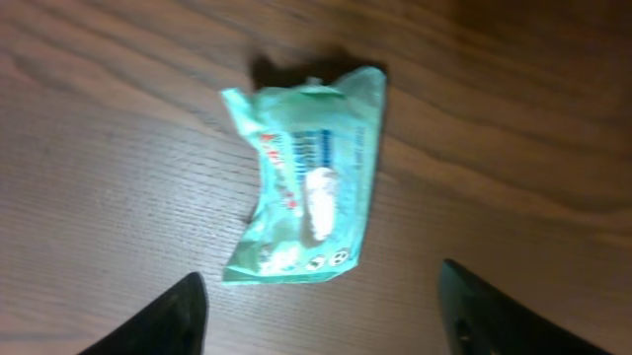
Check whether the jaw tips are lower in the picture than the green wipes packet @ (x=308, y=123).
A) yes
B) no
A
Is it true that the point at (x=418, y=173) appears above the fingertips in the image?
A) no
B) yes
B
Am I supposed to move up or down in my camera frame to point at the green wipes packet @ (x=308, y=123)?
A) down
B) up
B
